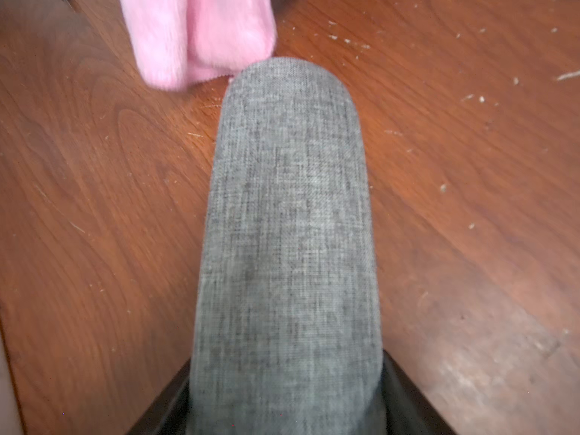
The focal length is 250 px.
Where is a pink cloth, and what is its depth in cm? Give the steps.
Pixel: (201, 29)
Opposite edges: (130, 36), (276, 36)
Size in the image = 276 - 130 = 146 px
Real size ~ 6.3 cm
Distance = focal length * real size / size in the image = 250 * 6.3 / 146 = 10.8 cm
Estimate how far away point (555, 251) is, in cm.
9.3
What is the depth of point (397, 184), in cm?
11.1
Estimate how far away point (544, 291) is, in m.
0.09
